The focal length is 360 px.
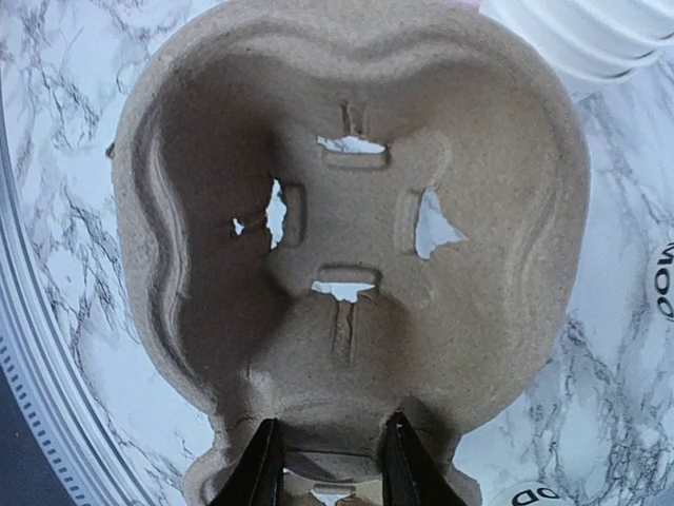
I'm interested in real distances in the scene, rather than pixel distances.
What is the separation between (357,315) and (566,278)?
0.060 metres

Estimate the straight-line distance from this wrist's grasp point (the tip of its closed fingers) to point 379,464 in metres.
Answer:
0.016

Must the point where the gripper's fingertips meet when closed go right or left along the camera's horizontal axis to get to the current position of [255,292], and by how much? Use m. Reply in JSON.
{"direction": "left", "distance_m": 0.022}

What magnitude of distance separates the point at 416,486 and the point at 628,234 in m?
0.265

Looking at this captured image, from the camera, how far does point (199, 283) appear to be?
8.2 centimetres

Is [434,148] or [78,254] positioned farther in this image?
[78,254]

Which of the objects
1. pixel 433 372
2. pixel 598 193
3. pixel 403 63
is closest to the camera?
pixel 403 63

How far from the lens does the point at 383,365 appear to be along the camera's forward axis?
9.5 cm

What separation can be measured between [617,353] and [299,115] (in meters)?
0.283

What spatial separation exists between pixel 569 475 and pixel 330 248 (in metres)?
0.285

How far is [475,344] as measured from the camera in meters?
0.086

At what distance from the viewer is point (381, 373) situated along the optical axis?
9.3cm

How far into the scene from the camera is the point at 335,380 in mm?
90

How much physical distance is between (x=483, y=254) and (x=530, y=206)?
0.020m

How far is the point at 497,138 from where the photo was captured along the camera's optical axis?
0.072 meters

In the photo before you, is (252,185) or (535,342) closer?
(535,342)

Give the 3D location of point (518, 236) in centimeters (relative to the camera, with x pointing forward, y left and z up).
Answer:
(7.0, -4.0, 0.3)

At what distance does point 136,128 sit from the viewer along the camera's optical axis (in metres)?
0.063

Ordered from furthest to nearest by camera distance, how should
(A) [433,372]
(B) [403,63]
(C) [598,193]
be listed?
(C) [598,193]
(A) [433,372]
(B) [403,63]

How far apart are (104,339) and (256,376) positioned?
8.82 inches

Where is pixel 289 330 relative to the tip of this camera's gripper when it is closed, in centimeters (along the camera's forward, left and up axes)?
(1.0, 1.3, 2.9)

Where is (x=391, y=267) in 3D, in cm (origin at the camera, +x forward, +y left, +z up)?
(10.8, -1.9, -0.5)

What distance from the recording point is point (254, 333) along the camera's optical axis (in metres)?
0.099

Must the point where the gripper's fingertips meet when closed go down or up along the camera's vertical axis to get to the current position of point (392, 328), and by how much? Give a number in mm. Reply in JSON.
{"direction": "up", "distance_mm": 29}

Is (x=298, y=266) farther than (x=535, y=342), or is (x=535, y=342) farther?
(x=298, y=266)

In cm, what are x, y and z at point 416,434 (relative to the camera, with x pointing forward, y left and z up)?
(8.0, -2.2, -4.5)

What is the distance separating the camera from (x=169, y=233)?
72mm
